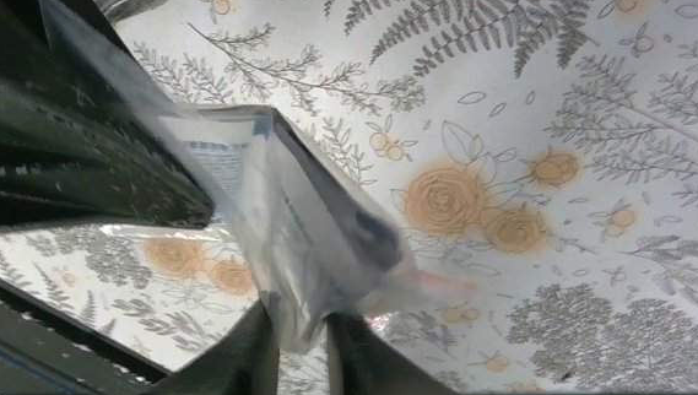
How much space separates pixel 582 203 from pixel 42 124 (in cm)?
24.9

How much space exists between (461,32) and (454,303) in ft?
0.508

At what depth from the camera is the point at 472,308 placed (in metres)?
0.318

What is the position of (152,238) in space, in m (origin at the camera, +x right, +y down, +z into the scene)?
(-0.126, 0.026, 0.330)

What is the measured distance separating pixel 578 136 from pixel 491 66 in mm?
54

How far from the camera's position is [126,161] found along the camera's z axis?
0.417 feet

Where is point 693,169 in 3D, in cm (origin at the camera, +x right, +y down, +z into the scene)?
(16.1, -1.2, 26.3)

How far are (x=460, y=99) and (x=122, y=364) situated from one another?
321 millimetres

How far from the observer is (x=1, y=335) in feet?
1.308

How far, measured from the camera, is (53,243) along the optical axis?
0.345m

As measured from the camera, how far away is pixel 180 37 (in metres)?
0.267

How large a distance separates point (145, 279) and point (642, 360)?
314 mm

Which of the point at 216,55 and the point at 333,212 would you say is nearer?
the point at 333,212

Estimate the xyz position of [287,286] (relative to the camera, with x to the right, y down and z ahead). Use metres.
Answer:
(-0.014, 0.021, 0.122)

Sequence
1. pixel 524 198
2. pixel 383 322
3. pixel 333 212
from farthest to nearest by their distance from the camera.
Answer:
pixel 383 322, pixel 524 198, pixel 333 212

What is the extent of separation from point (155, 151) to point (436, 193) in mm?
185

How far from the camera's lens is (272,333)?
11.5cm

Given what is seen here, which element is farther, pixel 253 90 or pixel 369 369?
pixel 253 90

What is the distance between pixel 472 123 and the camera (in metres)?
0.267

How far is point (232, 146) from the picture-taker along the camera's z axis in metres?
0.126

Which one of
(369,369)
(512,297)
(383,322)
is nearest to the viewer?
(369,369)

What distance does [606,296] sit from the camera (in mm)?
301
